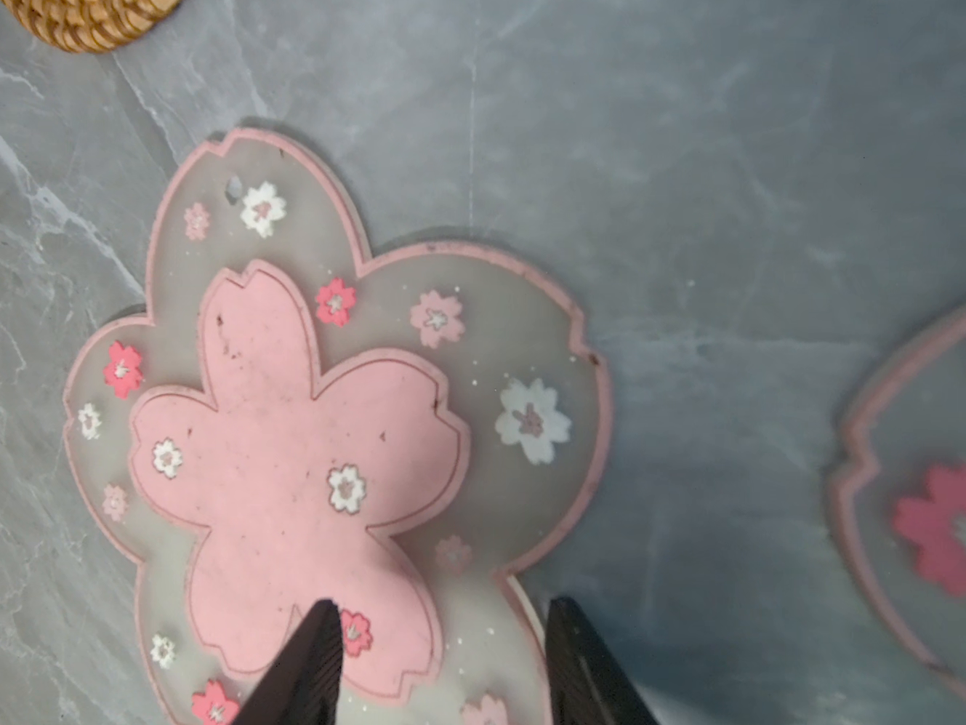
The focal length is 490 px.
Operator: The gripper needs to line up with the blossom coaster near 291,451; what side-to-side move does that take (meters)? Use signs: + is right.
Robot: -0.035
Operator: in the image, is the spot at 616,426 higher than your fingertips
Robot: yes
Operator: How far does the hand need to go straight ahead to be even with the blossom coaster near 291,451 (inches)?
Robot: 1.3
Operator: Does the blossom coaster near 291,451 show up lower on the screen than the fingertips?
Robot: no
